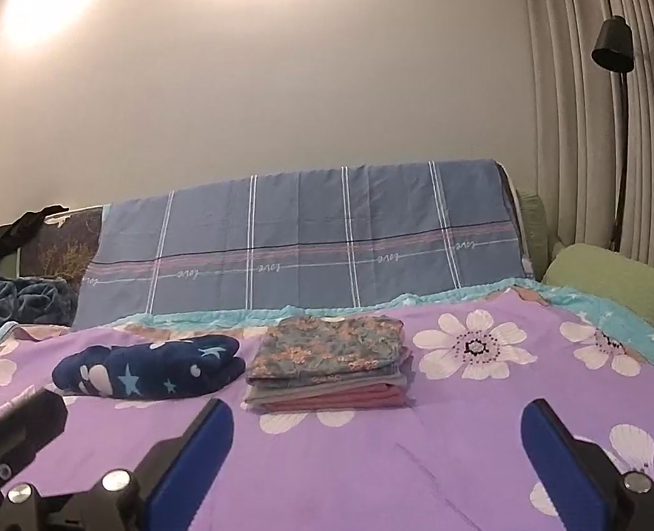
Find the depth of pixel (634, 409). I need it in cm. 41.0
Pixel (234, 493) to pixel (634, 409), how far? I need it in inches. 22.6
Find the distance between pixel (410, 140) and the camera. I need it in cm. 151.8
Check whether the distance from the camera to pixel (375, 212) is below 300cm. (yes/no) Yes.
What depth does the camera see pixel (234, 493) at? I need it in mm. 393
